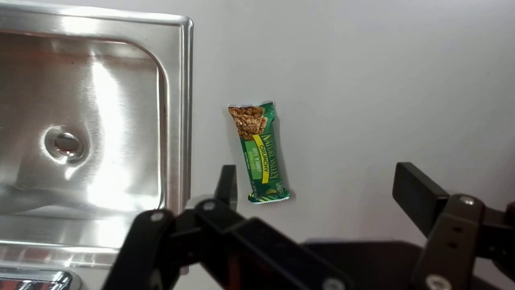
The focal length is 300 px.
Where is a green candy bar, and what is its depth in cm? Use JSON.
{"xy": [252, 117], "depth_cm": 37.3}
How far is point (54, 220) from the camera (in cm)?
43.9
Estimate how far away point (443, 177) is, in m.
0.41
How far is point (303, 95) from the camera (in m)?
0.37
